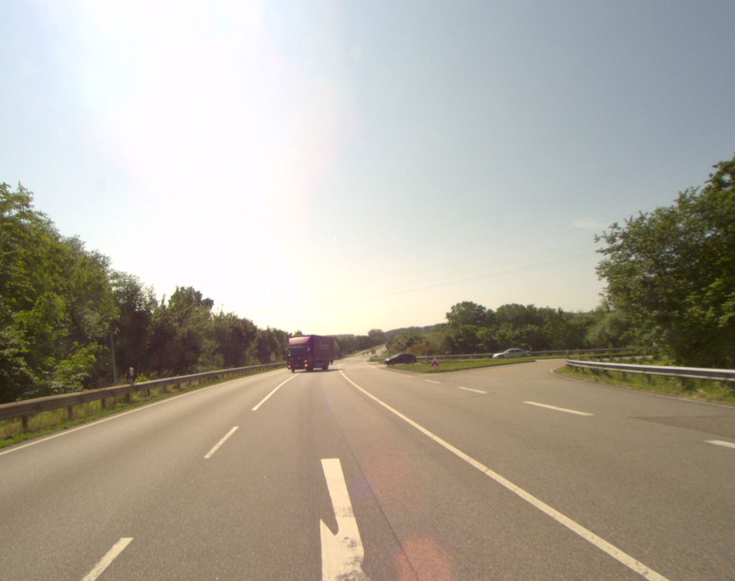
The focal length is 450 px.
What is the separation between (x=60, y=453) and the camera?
23.8ft

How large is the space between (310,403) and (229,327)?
138 ft

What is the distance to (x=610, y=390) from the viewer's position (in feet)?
54.8

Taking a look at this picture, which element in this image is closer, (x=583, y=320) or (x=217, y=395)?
(x=217, y=395)

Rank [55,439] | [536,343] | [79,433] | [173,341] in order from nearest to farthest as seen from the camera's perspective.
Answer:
[55,439], [79,433], [173,341], [536,343]

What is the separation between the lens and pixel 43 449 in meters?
7.63

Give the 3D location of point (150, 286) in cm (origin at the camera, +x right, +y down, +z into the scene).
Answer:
(-1431, -30, 2842)

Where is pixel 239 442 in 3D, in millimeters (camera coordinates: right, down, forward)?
(-2476, 2876, 8038)

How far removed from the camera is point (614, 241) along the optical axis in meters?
27.5

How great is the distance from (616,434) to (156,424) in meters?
10.1

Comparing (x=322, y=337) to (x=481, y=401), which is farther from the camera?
(x=322, y=337)

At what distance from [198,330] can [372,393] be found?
55.1 feet

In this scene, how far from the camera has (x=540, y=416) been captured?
429 inches

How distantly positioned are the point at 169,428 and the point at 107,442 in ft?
5.46

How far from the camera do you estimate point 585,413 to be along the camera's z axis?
11.2m

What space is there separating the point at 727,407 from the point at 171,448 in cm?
1279

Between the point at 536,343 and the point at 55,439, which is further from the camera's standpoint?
the point at 536,343

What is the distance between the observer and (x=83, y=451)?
7523 mm

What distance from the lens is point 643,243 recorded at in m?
24.6

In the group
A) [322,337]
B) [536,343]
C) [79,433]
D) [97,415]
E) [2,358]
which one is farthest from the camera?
[536,343]

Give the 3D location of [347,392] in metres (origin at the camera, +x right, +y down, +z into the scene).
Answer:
(-0.95, 4.30, 18.53)

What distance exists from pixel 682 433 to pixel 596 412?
2917 millimetres

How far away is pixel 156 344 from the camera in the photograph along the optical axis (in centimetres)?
3207
